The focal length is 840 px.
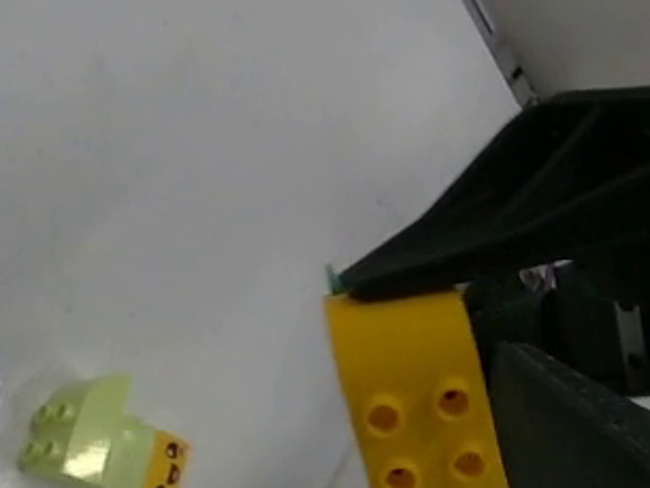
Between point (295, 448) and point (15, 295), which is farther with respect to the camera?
point (295, 448)

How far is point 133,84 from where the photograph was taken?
1.369ft

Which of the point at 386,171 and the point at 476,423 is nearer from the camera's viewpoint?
the point at 476,423

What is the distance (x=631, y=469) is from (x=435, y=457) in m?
0.100

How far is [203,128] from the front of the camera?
447mm

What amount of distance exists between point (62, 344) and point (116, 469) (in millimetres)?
63

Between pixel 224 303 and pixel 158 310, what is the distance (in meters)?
0.042

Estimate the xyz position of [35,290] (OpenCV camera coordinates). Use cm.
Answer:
(-12.6, 2.0, 35.4)

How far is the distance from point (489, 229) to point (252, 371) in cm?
25.9

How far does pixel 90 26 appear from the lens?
0.406 m

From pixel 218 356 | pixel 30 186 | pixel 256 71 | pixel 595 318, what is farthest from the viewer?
pixel 256 71

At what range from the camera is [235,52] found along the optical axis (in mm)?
476

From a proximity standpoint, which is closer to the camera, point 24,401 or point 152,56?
point 24,401

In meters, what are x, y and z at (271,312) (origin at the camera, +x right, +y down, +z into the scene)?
(-0.030, 0.037, 0.454)

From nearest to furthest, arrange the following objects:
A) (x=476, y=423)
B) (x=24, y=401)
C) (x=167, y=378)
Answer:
1. (x=476, y=423)
2. (x=24, y=401)
3. (x=167, y=378)

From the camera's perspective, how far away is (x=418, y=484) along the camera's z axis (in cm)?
19.1

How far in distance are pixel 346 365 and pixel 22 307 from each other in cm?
20.7

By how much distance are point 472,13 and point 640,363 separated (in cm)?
52.1

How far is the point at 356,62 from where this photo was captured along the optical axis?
1.835ft

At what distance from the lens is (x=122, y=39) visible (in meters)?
0.419

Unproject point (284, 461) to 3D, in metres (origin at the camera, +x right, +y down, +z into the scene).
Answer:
(-0.022, 0.115, 0.437)

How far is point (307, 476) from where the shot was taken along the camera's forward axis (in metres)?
0.447

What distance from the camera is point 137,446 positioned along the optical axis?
33.9 centimetres
